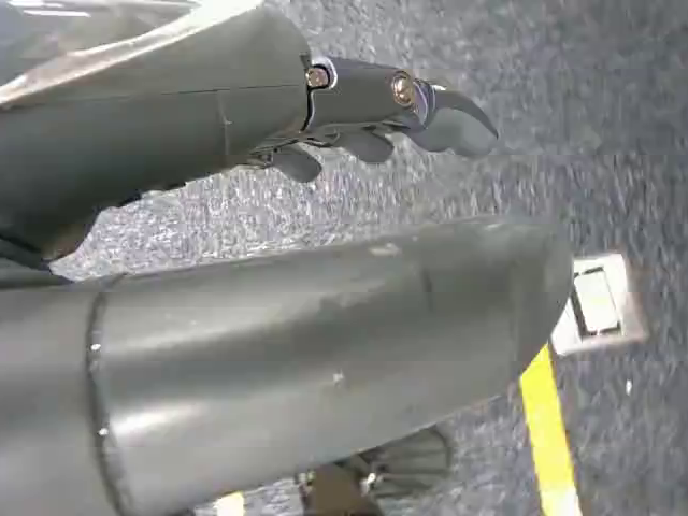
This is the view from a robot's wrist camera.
In this photo, of the spot at (x=216, y=215) and the spot at (x=552, y=70), the more distant one is the spot at (x=216, y=215).
Of the spot at (x=553, y=435) and the spot at (x=364, y=32), nearest the camera position is the spot at (x=553, y=435).
From the viewpoint of this photo, the spot at (x=621, y=283) is 59.2 cm away.
From where the picture was taken, the spot at (x=579, y=355) is about 59.8 cm away.
From the spot at (x=575, y=449) to the spot at (x=621, y=283) it is 22.8 cm.
Relative to the camera, the spot at (x=575, y=449) sits at a depth of 58.4 cm.
